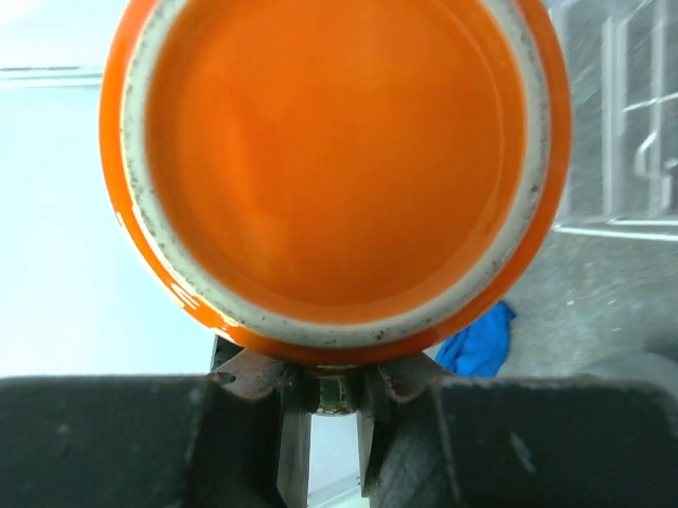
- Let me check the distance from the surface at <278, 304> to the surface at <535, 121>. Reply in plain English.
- I get 5.5 cm.
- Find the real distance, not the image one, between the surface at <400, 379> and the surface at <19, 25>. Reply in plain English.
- Roughly 96.9 cm.
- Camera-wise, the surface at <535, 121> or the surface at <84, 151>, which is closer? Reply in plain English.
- Pretty sure it's the surface at <535, 121>.
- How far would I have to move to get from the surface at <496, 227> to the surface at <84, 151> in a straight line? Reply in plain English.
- Looks like 93.5 cm.
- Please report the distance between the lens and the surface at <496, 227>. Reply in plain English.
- Close to 7.4 cm.
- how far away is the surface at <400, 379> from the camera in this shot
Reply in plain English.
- That's 7.4 cm.
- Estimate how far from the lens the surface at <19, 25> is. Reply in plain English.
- About 72.5 cm.
